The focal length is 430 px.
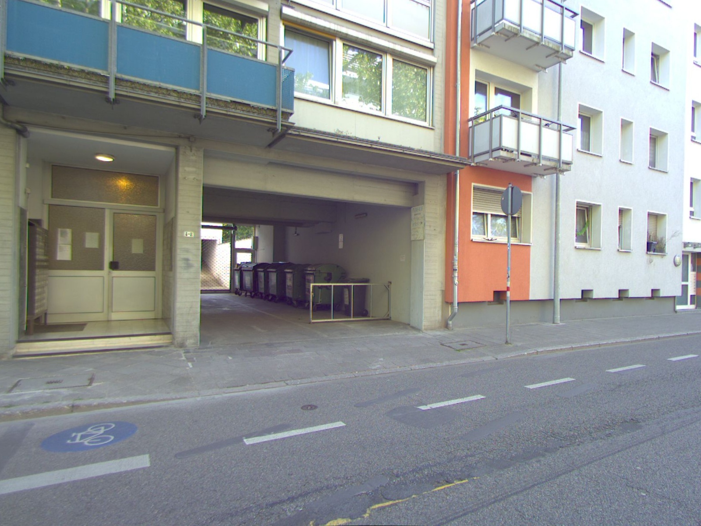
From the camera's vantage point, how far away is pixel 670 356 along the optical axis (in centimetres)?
746

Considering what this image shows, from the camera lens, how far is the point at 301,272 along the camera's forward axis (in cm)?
1464

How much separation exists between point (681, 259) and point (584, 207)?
6.66m

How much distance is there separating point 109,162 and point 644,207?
15.6m

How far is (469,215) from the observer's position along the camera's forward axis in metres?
10.8

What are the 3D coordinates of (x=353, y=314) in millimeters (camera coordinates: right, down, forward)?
(104, 1383, 12188)

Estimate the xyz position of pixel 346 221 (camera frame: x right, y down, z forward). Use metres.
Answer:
(-0.09, -1.27, 13.84)

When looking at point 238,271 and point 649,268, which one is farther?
point 238,271

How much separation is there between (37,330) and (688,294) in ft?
68.4

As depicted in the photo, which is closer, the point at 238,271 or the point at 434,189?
the point at 434,189

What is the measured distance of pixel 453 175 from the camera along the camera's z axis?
9995mm

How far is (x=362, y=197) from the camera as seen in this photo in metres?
9.87

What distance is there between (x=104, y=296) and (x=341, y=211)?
282 inches

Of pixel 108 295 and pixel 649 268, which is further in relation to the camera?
pixel 649 268

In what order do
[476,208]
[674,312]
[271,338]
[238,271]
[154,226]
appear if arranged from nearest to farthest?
1. [271,338]
2. [154,226]
3. [476,208]
4. [674,312]
5. [238,271]

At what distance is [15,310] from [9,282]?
648mm

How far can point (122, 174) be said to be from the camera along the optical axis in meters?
9.48

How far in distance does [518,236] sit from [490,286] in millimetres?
1864

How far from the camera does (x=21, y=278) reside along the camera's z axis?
7371mm

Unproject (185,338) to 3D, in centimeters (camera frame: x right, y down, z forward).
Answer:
(-285, 126, 764)

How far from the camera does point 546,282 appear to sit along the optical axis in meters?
11.7

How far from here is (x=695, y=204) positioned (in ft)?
51.5

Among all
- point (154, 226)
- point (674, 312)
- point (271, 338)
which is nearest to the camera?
point (271, 338)
